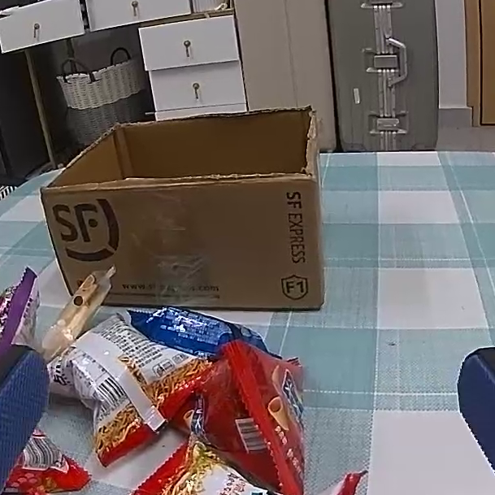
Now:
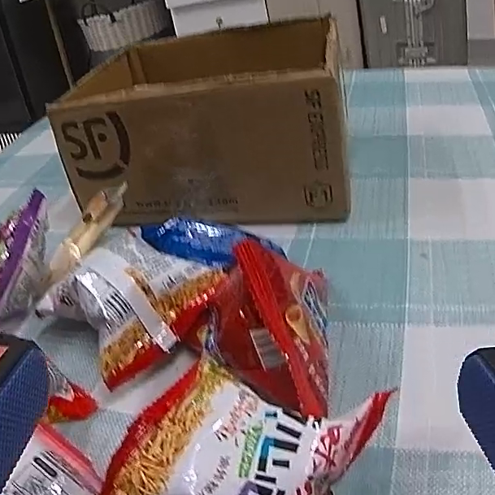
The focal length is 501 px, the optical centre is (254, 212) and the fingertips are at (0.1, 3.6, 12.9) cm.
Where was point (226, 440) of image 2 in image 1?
out of view
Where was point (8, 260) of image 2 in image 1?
[2, 336]
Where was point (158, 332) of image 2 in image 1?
[148, 414]
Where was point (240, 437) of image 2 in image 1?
out of view
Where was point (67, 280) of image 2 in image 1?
[62, 361]
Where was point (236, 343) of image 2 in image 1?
[222, 429]
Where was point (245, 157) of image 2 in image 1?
[226, 248]
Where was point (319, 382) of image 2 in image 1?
[296, 464]
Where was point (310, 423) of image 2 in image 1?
out of view
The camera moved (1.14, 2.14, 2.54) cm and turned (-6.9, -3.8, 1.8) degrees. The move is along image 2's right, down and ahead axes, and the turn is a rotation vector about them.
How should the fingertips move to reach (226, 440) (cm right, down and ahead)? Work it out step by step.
Match in image 1: out of view, so can't triangulate
Depth by eye ~ 17.6 cm
Right of the camera ~ -1.1 cm
Down from the camera ~ 8.7 cm
Offset = (right, down, depth) - fingertips = (-1.1, 8.7, 17.6) - (0.1, 3.6, 12.9) = (-1.2, 5.1, 4.7) cm
Between the fingers? no
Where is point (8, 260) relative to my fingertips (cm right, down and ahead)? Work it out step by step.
Match in image 1: (2, 336)
Lens distortion: too large to triangulate
Depth by eye ~ 29.9 cm
Right of the camera ~ -16.2 cm
Down from the camera ~ 3.2 cm
Offset = (right, down, depth) - fingertips = (-16.2, 3.2, 29.9) - (0.1, 3.6, 12.9) = (-16.3, -0.4, 17.0) cm
Between the fingers? no
